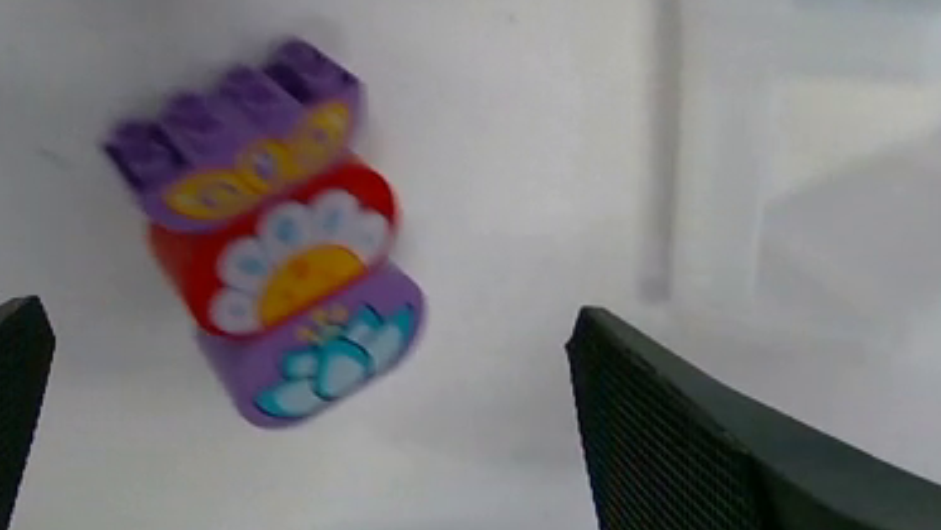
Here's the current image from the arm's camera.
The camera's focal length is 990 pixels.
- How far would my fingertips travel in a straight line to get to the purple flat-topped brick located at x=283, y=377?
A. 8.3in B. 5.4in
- B
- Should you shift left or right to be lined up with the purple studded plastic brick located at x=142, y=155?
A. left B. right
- A
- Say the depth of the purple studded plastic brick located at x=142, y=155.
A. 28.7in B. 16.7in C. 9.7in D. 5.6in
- C
